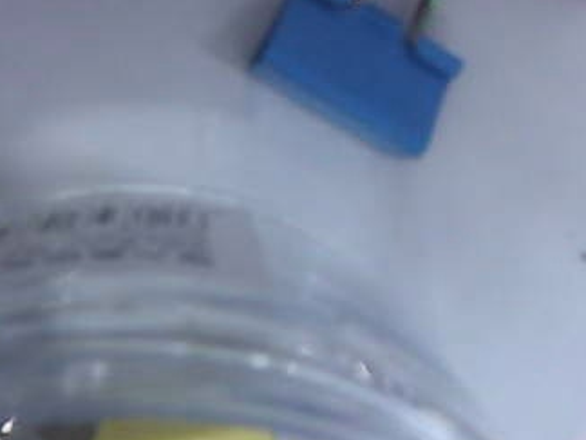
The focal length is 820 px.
distance the spot at pixel column 539, row 96 and the spot at pixel column 530, row 142
(in centimeters) Tell me briefly.
Answer:
Close to 0.7 centimeters.
distance from camera to the spot at pixel column 539, row 96? (in centimeters) Tell me briefly.
Answer:
Roughly 12.4 centimeters from the viewpoint.
Does the spot at pixel column 530, row 142 lie beyond 5 centimeters of the camera? Reply YES or NO.
Answer:
YES.
Range to the spot at pixel column 460, row 214? (in centimeters) Tell me briefly.
Answer:
Approximately 12.6 centimeters.
